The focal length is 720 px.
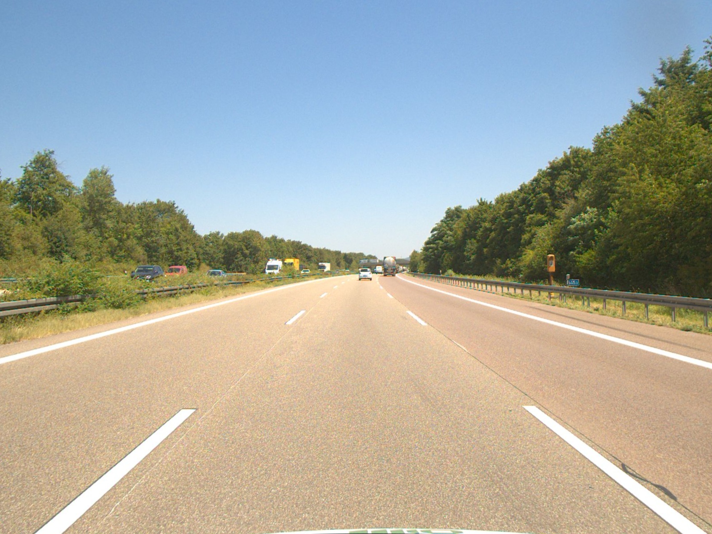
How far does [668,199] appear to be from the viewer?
32846mm

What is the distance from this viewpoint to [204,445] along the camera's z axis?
6137 millimetres

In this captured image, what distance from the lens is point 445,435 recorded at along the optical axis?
6624 mm

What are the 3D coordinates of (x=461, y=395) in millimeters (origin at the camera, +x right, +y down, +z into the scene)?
(1283, 1488, 8725)

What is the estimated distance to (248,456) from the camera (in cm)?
587

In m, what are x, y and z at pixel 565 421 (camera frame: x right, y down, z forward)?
(2.12, 1.49, 7.27)

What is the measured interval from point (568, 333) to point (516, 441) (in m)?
11.5

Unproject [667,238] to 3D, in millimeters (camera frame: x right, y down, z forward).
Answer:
(14884, -1283, 34089)

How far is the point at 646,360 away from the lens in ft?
39.9

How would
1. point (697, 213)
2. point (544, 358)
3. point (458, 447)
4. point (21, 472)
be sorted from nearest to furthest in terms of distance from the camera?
1. point (21, 472)
2. point (458, 447)
3. point (544, 358)
4. point (697, 213)

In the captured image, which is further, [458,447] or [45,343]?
[45,343]

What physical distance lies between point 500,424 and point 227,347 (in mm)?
7773

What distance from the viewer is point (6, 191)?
74682 mm

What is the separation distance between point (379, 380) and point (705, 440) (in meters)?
4.39

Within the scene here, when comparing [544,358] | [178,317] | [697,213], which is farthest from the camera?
[697,213]

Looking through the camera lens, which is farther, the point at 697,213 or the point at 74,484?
the point at 697,213

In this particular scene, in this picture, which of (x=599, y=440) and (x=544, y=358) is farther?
(x=544, y=358)

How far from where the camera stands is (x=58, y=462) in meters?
5.62

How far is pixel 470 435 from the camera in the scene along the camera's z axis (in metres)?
6.62

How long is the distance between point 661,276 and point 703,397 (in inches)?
1091

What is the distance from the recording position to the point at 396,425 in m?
7.07

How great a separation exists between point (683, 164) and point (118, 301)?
26.2 m

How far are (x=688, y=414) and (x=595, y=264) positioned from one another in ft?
126
